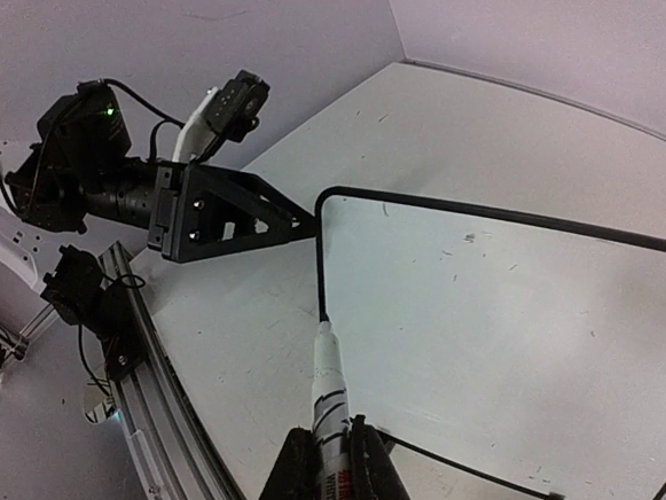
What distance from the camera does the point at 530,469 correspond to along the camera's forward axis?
0.774 feet

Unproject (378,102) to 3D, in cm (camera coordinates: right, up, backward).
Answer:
(8.9, 28.4, -72.5)

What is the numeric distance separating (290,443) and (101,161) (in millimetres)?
274

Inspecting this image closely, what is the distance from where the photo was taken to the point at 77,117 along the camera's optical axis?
235mm

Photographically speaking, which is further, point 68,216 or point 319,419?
point 68,216

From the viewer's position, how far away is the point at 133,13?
50.1cm

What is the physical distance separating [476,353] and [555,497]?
5.61 inches

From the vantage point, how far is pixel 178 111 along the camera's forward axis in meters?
0.630

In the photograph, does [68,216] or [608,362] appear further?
[68,216]

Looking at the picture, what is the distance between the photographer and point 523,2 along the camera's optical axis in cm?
51.3

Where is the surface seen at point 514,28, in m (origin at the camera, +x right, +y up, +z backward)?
(0.317, 0.386, -0.566)

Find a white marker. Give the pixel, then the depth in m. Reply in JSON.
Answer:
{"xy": [329, 388], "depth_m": 0.104}

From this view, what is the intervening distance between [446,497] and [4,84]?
778mm

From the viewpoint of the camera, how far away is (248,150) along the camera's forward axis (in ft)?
2.433

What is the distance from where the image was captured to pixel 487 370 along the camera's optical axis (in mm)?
238

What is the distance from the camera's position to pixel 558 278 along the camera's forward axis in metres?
0.193

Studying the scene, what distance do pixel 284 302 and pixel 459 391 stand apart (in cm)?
27.6

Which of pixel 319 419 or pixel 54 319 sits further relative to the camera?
pixel 54 319
